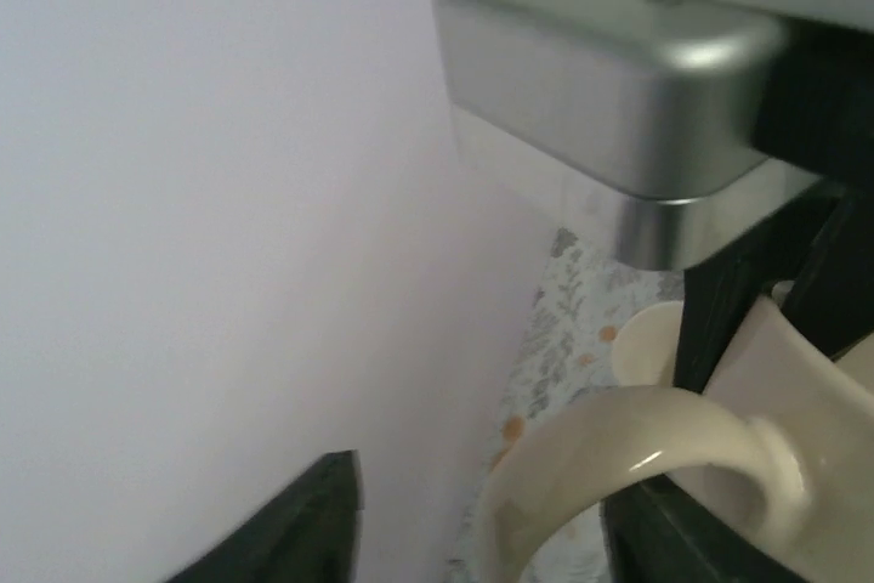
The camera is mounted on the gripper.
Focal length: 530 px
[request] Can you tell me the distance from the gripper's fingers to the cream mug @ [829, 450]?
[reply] The fingertips are 5.8 cm from the cream mug @ [829, 450].
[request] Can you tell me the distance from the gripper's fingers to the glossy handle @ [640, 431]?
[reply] The fingertips are 3.1 cm from the glossy handle @ [640, 431].
